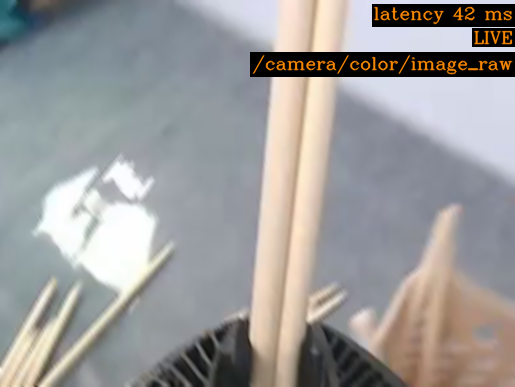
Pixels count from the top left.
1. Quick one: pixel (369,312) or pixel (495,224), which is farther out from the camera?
Pixel (495,224).
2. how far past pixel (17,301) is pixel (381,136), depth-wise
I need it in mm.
96 millimetres.
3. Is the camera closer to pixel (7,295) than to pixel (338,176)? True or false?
True.
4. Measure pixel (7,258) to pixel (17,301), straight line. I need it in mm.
35 millimetres.
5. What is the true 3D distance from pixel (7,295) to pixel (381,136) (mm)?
301 millimetres.
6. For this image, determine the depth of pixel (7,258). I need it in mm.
408 millimetres.
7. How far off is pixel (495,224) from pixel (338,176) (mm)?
128 millimetres.
